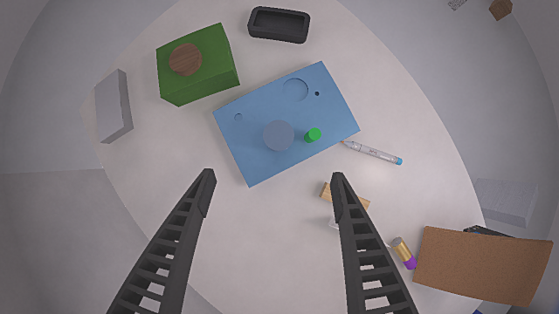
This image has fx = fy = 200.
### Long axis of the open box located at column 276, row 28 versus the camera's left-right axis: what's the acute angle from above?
10 degrees.

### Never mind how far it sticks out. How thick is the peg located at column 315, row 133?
0.5 inches.

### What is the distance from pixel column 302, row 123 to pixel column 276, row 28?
6.2 inches.

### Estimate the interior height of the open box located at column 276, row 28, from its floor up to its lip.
0.4 inches.

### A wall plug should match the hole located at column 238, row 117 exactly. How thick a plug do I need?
0.4 inches.

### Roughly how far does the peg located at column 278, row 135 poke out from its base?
1.9 inches.

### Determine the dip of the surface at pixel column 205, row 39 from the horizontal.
0 degrees.

